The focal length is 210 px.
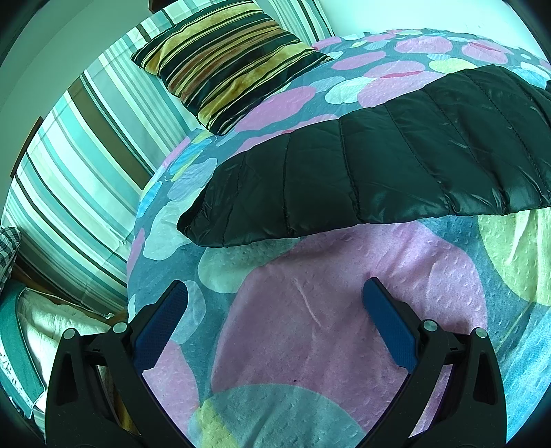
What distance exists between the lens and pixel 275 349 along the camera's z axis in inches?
3.71

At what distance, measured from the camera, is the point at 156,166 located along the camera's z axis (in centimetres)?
54.0

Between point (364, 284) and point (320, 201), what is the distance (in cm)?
5.4

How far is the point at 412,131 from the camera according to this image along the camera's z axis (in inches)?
4.82

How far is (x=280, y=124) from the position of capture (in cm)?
28.3

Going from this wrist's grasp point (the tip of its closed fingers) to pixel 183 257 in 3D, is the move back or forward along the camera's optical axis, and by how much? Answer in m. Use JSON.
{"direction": "forward", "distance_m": 0.044}

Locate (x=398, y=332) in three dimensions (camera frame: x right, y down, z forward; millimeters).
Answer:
(48, 43, 65)

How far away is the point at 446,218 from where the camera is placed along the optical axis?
90mm

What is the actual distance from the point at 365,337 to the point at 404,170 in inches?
3.74

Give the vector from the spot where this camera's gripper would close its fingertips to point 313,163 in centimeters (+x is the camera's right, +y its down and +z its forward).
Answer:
(2.7, -7.6, 1.4)

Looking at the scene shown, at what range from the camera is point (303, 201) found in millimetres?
128

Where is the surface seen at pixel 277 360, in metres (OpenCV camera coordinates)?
(0.000, 0.068, 0.090)

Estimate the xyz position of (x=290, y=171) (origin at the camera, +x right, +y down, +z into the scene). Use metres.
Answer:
(0.010, -0.037, 0.148)

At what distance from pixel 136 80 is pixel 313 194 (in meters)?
0.59

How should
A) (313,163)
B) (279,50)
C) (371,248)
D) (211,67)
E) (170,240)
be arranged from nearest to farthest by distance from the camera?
1. (371,248)
2. (313,163)
3. (170,240)
4. (211,67)
5. (279,50)

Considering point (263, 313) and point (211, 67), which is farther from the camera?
point (211, 67)

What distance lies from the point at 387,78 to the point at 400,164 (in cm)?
22.8

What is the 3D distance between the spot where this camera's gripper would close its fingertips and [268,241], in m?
0.03

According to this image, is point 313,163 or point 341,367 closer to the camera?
point 341,367

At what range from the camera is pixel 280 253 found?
0.13 meters

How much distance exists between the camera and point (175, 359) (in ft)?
0.35

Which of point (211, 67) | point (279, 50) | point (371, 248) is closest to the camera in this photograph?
point (371, 248)

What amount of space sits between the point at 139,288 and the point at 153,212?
14.8cm

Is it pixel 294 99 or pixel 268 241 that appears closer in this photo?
pixel 268 241

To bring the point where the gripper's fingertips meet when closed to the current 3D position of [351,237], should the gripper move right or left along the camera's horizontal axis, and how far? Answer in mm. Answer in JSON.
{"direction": "right", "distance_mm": 43}

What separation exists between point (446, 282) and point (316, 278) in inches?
2.70

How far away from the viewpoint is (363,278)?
98 millimetres
